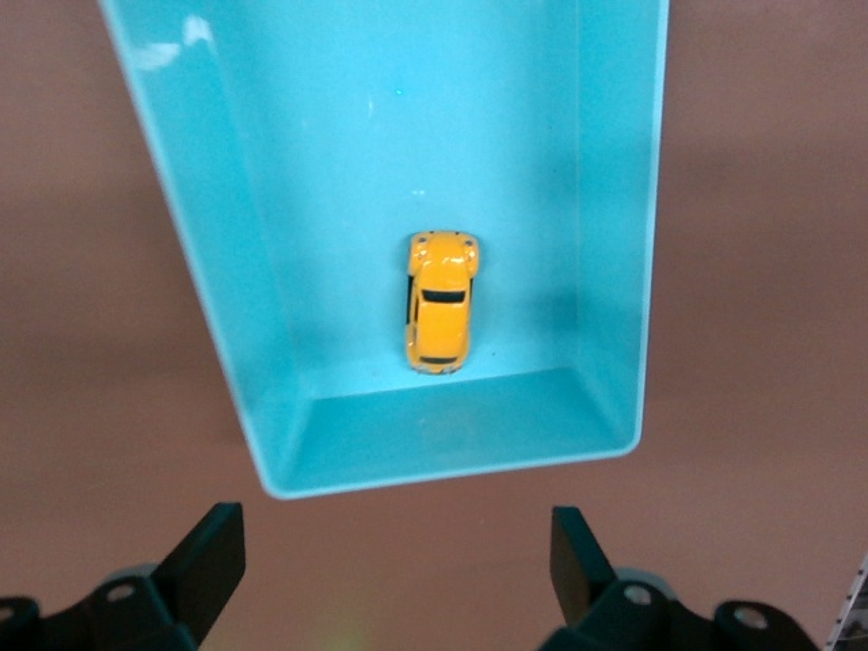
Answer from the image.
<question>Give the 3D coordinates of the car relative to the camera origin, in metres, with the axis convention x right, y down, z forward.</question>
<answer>0.005, -0.047, 0.351</answer>
